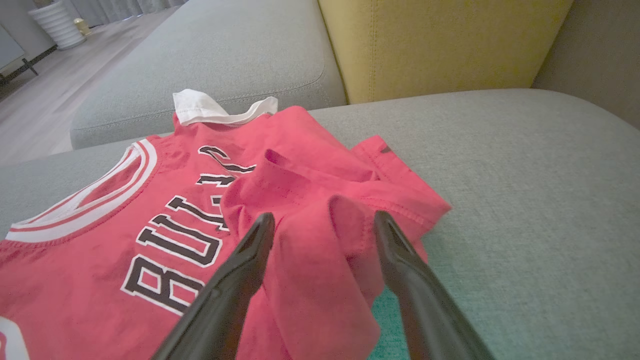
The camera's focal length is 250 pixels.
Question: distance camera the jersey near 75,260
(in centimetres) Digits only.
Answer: 17.3

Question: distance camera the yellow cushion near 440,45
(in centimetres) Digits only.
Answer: 33.7

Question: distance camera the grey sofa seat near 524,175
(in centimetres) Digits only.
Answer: 19.6

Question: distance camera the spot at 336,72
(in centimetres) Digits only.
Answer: 49.9

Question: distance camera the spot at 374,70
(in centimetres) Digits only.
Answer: 38.2

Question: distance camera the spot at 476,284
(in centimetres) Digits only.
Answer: 14.7

